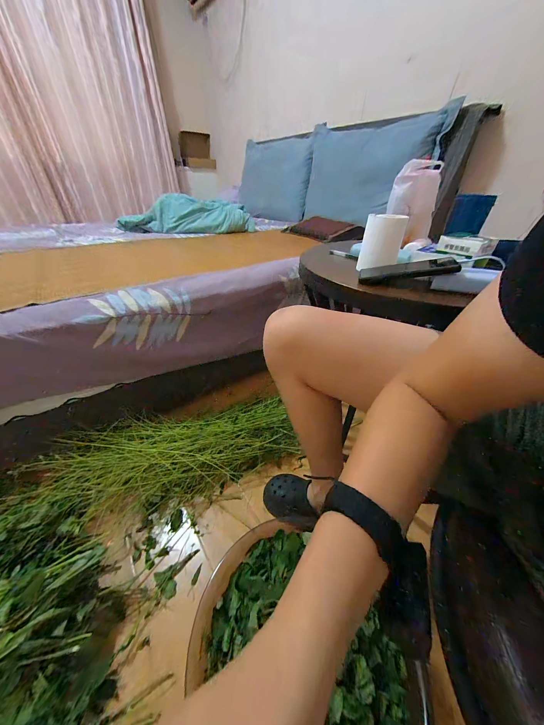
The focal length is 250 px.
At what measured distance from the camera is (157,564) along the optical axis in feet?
1.927

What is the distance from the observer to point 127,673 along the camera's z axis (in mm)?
463

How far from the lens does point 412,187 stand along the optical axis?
62.3 cm

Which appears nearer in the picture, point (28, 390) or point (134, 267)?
point (28, 390)

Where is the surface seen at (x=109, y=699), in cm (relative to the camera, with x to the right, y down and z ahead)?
(-28.8, 59.9, 43.6)

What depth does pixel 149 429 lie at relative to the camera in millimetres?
714

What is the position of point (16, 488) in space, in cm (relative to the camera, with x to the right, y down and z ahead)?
(-64.9, 32.0, 62.5)

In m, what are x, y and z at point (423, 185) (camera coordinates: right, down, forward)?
(0.383, -0.447, 0.620)

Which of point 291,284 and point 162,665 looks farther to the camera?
point 291,284

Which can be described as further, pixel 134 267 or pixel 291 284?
pixel 134 267

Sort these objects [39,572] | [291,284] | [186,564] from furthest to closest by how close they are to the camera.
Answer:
[291,284] → [186,564] → [39,572]

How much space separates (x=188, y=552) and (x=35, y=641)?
27.2 cm

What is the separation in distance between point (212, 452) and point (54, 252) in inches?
54.58

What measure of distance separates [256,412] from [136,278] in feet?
4.178

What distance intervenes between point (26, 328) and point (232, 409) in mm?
579

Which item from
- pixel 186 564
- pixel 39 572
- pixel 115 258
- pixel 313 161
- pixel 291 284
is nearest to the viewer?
pixel 39 572

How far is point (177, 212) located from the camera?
1524 millimetres

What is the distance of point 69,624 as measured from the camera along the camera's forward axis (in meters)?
0.466

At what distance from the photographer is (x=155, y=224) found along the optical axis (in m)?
1.532

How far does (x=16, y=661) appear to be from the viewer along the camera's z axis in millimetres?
412

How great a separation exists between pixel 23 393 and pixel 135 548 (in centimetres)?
48.8

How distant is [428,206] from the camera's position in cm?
65.0

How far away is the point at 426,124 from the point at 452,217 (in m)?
1.034
